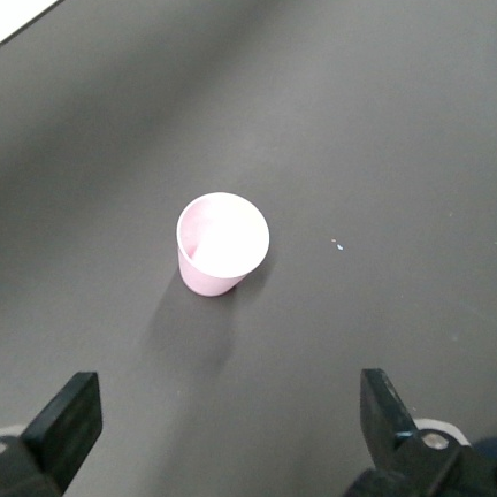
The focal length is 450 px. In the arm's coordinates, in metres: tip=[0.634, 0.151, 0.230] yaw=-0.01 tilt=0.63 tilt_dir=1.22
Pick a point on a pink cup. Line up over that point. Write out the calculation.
Pink cup: at (222, 229)
Where the gripper would land: (183, 441)
Error right in the picture ≈ 0.020 m
Error up in the picture ≈ 0.175 m
Picture right, in the arm's axes = (cos(yaw), sin(yaw)) = (cos(-0.01), sin(-0.01)) = (1.000, -0.010)
Picture up, in the arm's axes = (-sin(yaw), cos(yaw)) = (0.010, 1.000)
Move = error right · picture right + error up · picture up = 0.020 · (1.000, -0.010) + 0.175 · (0.010, 1.000) = (0.022, 0.175) m
Target = tip + move = (0.634, 0.151) + (0.022, 0.175) = (0.656, 0.326) m
Length of the move = √(0.022² + 0.175²) = 0.176 m
Already lined up (within 0.02 m)? 0.176 ≥ 0.02, so no
